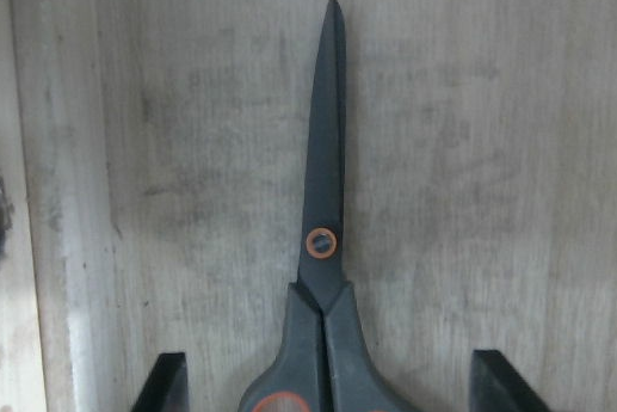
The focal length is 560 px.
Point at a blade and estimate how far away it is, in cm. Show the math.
Location: (324, 178)
Endpoints: (321, 307), (324, 20)
Apparent span = sqrt((324 - 321)**2 + (307 - 20)**2) = 287 px
True span ~ 9.5 cm
Depth = focal length * true span / apparent span = 560 * 9.5 / 287 = 18.5 cm
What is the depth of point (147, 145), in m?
0.20
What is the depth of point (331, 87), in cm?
18.5
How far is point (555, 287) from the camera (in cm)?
19.3
